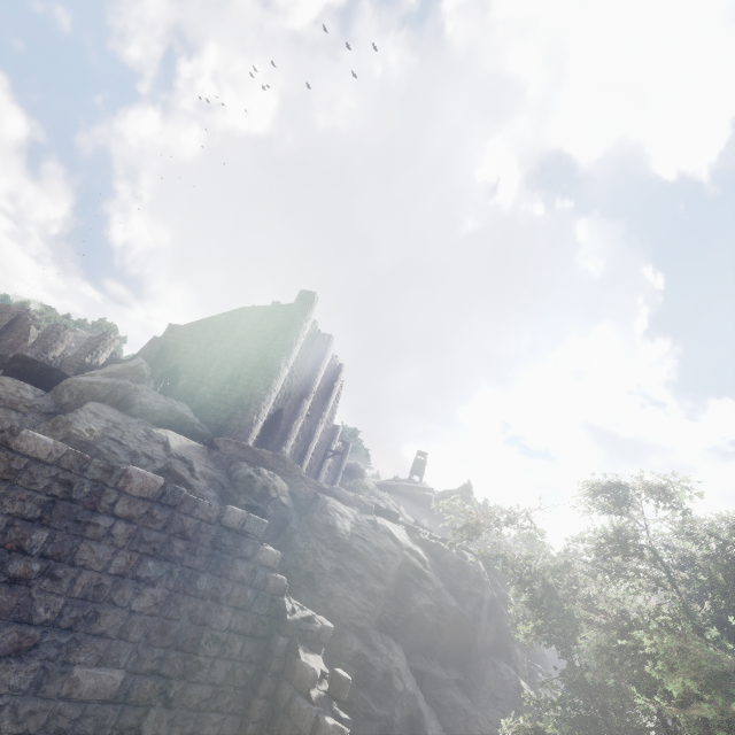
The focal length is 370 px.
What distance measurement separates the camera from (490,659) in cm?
1712

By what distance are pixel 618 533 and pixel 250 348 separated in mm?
22570

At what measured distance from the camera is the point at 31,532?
18.9ft

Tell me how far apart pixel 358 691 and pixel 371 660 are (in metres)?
0.92

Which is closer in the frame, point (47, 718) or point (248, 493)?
point (47, 718)

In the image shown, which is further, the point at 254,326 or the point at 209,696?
the point at 254,326

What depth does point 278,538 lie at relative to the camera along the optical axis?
51.5 feet

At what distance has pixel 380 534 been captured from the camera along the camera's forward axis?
56.3 ft

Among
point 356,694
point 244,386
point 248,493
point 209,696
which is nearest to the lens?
point 209,696

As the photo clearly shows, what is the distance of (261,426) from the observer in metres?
23.8

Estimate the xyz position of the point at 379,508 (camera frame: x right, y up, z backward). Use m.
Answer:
(0.72, -8.42, -21.98)

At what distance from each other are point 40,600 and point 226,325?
74.6ft

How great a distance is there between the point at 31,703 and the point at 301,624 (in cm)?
451

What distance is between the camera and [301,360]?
2725 cm

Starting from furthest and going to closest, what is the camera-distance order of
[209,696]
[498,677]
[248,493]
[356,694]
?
[498,677], [248,493], [356,694], [209,696]

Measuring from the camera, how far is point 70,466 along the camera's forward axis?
621cm

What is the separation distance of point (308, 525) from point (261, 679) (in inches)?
333

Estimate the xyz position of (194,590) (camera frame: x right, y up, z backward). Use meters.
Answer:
(-3.35, -4.32, -7.11)

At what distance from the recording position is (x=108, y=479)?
6520mm

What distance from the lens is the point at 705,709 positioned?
357cm

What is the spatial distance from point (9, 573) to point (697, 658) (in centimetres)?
914

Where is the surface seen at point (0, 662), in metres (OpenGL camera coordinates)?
(-5.29, -4.25, -5.30)

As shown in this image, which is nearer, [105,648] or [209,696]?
[105,648]
